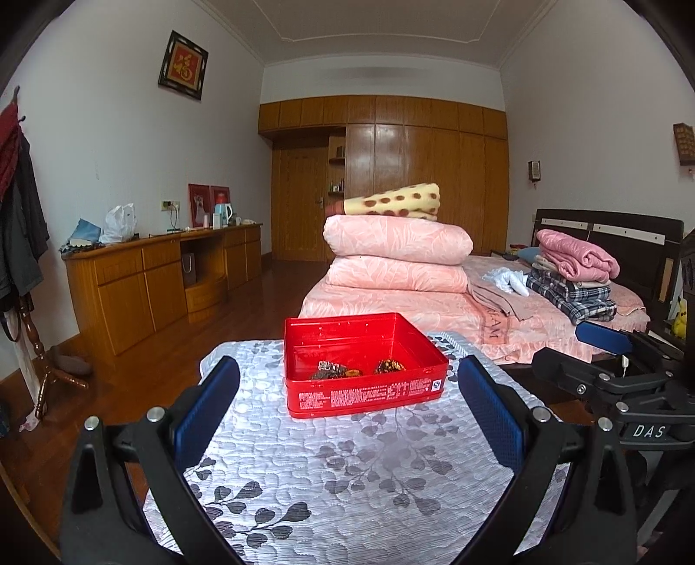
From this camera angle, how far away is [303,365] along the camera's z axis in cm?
48.8

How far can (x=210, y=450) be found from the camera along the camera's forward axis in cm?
25.8

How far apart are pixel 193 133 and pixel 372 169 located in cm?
229.6

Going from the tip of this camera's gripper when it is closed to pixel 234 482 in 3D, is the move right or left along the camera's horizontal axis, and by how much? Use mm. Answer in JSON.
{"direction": "left", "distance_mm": 129}

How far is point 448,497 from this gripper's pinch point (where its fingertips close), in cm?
23.7

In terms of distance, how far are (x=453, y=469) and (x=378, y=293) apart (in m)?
0.89

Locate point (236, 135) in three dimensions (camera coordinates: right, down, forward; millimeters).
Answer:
(-1469, -1936, 2838)

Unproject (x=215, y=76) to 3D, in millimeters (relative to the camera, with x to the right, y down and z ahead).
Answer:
(-1540, -2397, 2055)

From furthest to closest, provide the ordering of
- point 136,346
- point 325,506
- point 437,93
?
1. point 437,93
2. point 136,346
3. point 325,506

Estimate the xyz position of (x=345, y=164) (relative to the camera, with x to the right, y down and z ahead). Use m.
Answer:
(-0.057, -1.642, 3.369)

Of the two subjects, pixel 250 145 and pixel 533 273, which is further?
pixel 250 145

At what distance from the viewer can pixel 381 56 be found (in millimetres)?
2850

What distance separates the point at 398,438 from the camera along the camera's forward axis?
0.31 metres

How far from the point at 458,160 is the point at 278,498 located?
12.547 ft

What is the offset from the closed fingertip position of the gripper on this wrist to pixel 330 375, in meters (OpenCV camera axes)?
(-0.032, 0.115, 0.298)

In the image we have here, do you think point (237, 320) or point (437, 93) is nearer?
point (237, 320)

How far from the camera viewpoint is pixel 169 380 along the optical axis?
3.453 feet

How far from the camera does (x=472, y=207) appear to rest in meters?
3.27

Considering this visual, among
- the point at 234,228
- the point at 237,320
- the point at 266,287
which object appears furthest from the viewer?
the point at 266,287

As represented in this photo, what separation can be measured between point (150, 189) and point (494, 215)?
3.98 metres

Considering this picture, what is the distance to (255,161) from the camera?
3454 mm

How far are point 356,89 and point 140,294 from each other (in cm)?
363.2

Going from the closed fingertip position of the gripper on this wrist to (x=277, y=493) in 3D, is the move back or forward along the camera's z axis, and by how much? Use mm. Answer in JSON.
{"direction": "forward", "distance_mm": 84}

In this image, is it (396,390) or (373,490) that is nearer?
(373,490)

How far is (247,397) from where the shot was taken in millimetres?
374

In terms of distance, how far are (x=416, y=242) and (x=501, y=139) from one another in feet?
10.70

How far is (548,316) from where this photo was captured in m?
0.89
